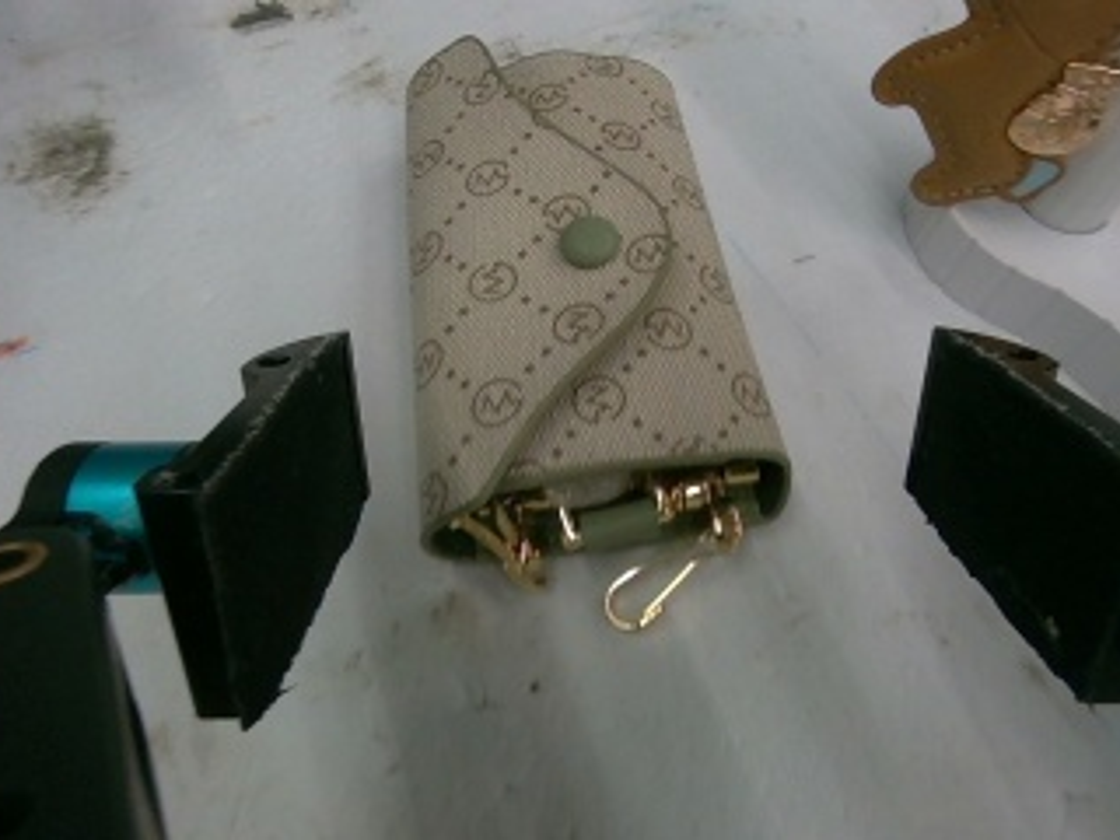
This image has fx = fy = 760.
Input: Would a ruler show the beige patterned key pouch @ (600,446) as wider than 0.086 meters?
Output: no
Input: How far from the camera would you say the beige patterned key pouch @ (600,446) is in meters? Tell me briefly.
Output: Maybe 0.115 meters.
